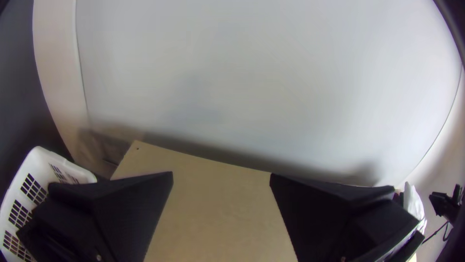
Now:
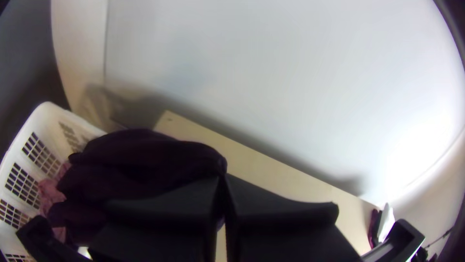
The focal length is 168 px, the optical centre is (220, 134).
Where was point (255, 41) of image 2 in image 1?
[200, 51]
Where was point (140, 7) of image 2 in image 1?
[99, 49]
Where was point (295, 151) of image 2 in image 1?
[286, 155]
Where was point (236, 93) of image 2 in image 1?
[201, 109]
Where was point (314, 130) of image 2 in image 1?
[298, 127]
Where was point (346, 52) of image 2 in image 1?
[299, 27]
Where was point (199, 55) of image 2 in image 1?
[156, 81]
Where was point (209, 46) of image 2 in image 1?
[161, 70]
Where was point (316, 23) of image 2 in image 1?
[253, 8]
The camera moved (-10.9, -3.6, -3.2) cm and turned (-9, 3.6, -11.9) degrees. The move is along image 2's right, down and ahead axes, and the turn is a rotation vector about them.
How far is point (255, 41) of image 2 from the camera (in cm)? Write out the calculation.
Same point in image 1: (200, 51)
Lens distortion: too large to triangulate
Estimated depth ≈ 36.2 cm
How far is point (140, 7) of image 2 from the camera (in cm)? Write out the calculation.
Same point in image 1: (99, 49)
Lens distortion: too large to triangulate
Estimated depth ≈ 33.5 cm
